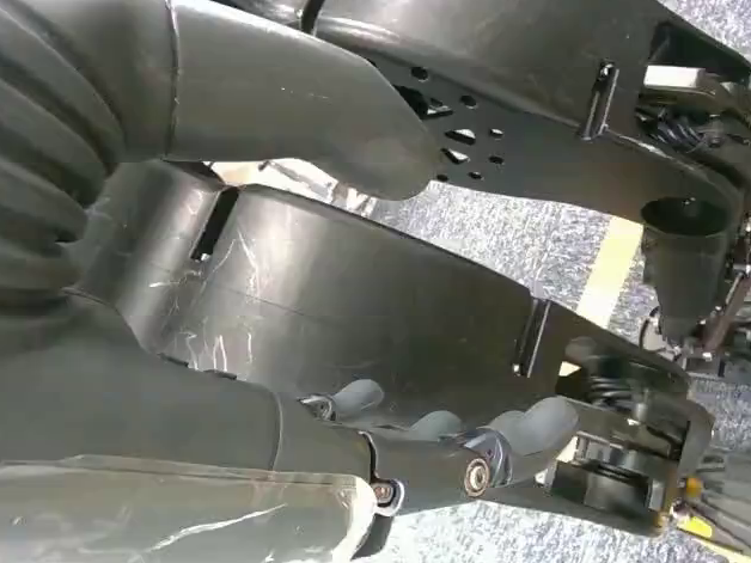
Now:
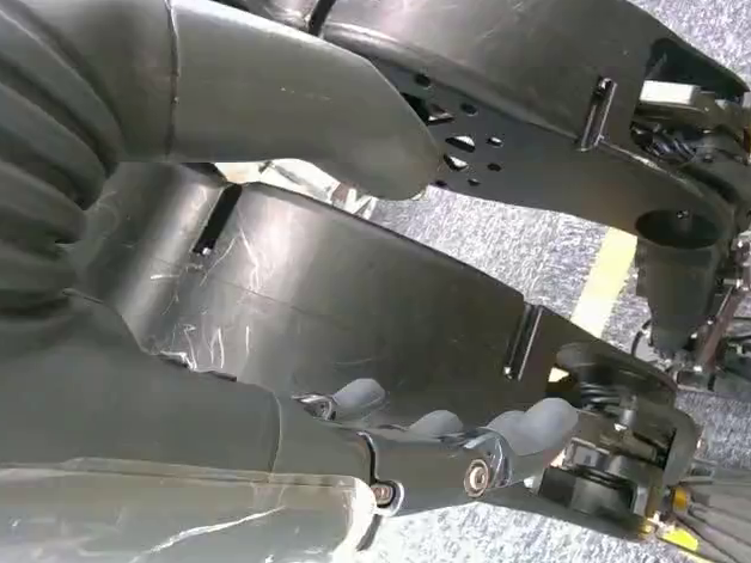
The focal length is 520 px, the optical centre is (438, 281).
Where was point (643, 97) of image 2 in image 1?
[647, 82]
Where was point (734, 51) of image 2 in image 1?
[736, 31]
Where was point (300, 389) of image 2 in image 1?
[304, 392]
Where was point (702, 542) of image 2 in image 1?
[717, 529]
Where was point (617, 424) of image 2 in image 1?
[630, 419]
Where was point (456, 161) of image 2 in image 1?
[456, 155]
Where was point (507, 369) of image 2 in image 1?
[516, 367]
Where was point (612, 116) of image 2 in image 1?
[616, 103]
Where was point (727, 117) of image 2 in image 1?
[734, 100]
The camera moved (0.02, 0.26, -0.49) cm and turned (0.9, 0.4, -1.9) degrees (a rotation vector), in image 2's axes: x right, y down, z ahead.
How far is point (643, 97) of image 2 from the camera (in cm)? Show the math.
In image 1: (647, 82)
Lens distortion: small
Corrected for the turn = (647, 82) rotated by (-0.9, -0.4, 1.9) degrees = (648, 99)
Parallax in x = 648 - 643 = 5 px, too small to triangulate
Depth ≈ 26.3 cm
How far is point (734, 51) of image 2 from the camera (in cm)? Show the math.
In image 1: (736, 31)
Lens distortion: small
Corrected for the turn = (736, 31) rotated by (-0.9, -0.4, 1.9) degrees = (737, 52)
Parallax in x = 737 - 734 = 3 px, too small to triangulate
Depth ≈ 72.8 cm
